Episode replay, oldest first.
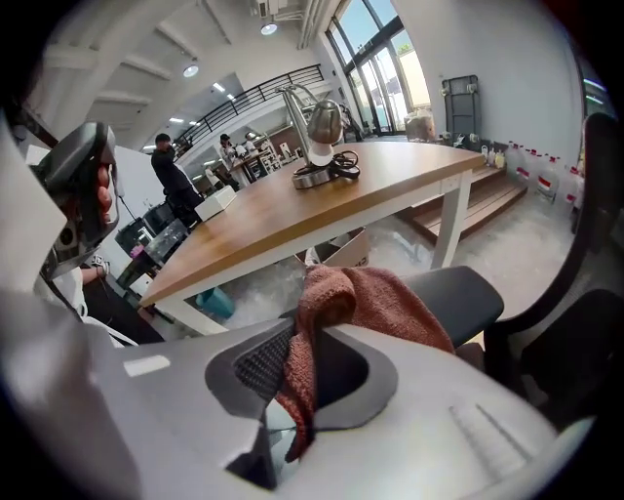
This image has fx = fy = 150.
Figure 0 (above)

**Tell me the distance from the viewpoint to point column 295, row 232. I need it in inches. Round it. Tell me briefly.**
About 9 in from the camera.

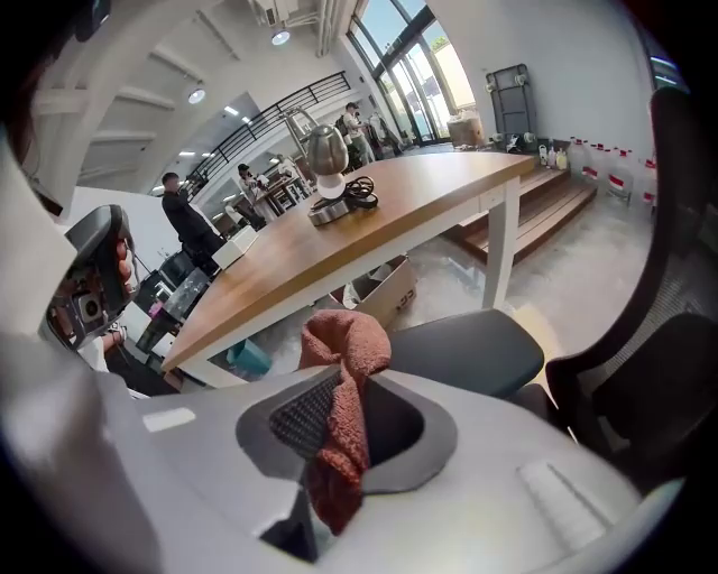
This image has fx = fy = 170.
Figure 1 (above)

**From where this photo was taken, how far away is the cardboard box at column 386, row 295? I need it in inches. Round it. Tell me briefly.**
Close to 34 in.

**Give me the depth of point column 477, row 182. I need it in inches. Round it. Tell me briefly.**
I'd say 8 in.

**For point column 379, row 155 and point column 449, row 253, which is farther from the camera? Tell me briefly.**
Probably point column 379, row 155.

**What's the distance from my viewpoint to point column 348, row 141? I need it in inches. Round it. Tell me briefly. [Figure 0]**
Looks like 134 in.

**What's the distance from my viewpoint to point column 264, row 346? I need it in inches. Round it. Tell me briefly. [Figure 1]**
Around 54 in.

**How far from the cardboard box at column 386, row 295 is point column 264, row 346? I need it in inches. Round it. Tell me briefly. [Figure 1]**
Roughly 47 in.

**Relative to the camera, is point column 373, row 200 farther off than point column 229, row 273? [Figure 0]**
No

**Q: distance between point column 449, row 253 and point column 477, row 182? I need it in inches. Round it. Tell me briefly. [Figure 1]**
roughly 42 in

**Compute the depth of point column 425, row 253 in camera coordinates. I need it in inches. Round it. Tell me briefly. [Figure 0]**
Approximately 36 in.

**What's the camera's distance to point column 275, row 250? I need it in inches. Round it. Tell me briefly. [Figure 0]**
Somewhere near 10 in.

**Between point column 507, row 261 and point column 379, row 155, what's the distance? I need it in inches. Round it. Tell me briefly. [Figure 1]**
Just about 166 in.

